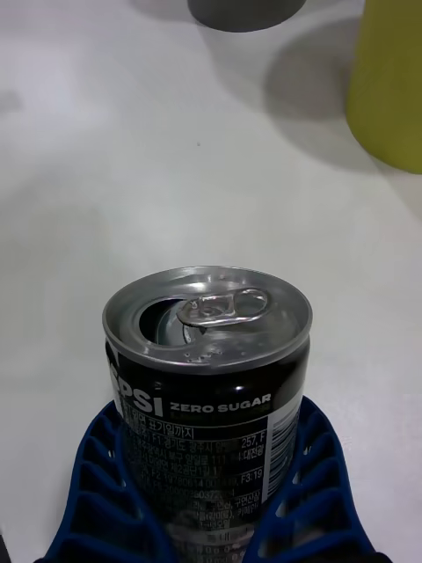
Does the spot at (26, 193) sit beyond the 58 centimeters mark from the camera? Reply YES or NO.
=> NO.
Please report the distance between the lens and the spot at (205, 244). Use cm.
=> 30.7 centimeters.
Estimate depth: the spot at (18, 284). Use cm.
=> 30.9 centimeters.
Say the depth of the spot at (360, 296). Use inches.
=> 10.8 inches.
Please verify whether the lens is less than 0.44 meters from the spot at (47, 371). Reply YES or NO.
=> YES.
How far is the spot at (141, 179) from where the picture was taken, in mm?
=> 343 millimeters.
